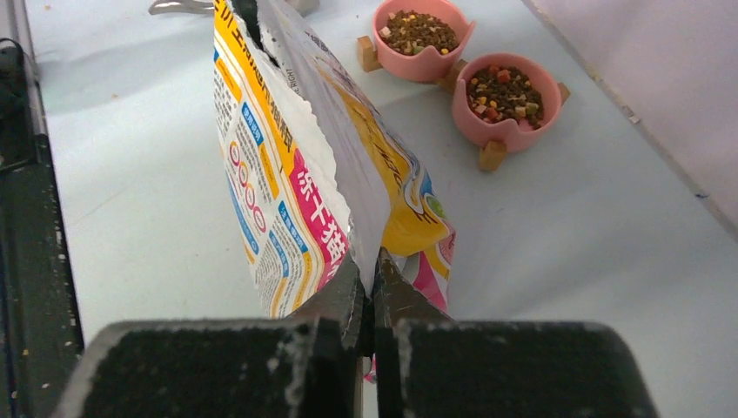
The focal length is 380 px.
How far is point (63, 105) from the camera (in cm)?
48.6
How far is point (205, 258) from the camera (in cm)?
41.3
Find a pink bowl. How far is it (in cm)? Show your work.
Pixel: (519, 135)
Edge pixels: (453, 93), (559, 110)
Apparent size = √((559 - 453)² + (110 - 93)²) = 107 px
Actual size ≈ 12.9 cm
Depth = focal length · actual size / apparent size = 380 · 12.9 / 107 = 45.8 cm
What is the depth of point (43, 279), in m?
0.394
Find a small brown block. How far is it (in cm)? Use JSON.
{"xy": [493, 154], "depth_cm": 43.5}
